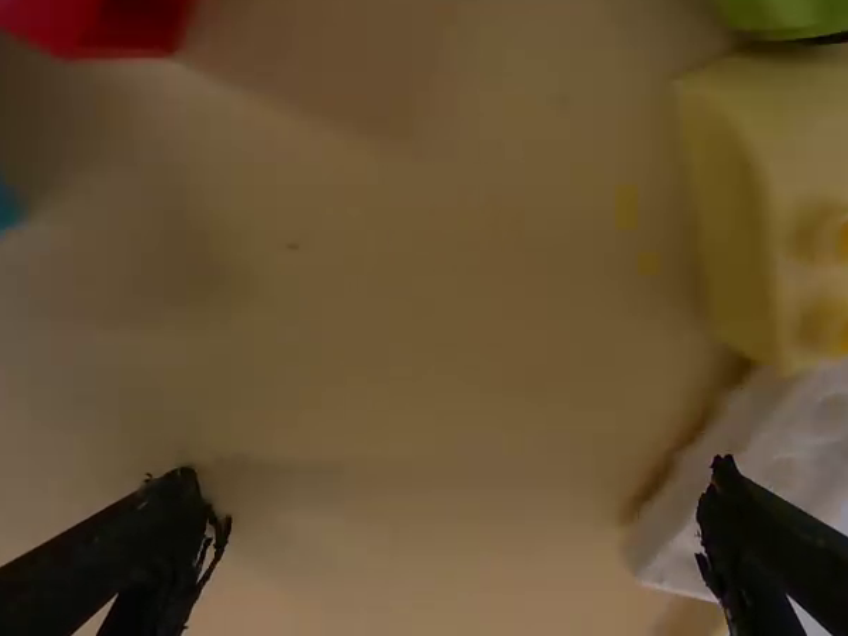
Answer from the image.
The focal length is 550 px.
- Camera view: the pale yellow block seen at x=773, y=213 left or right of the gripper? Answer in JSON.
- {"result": "right"}
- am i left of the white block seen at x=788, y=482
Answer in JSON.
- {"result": true}
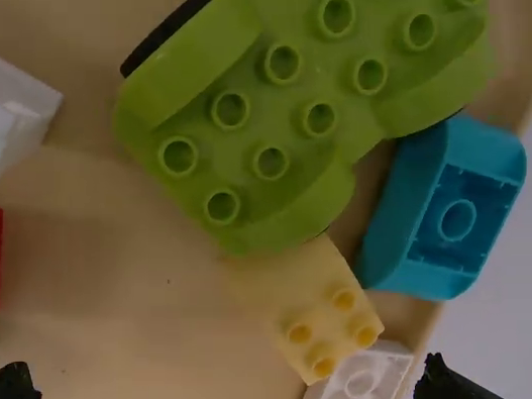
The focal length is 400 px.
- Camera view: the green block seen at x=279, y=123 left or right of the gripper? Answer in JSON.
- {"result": "right"}
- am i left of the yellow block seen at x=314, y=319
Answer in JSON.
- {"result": true}
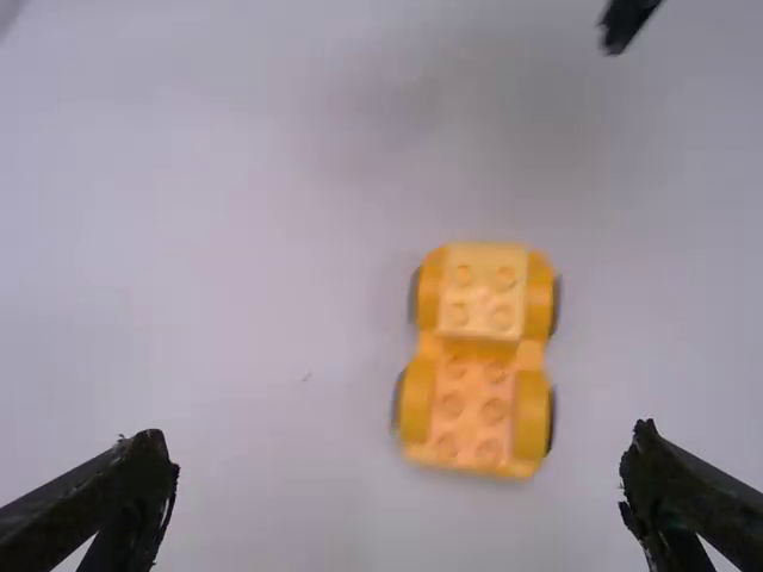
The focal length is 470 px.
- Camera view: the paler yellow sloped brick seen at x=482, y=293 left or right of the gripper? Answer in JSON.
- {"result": "right"}
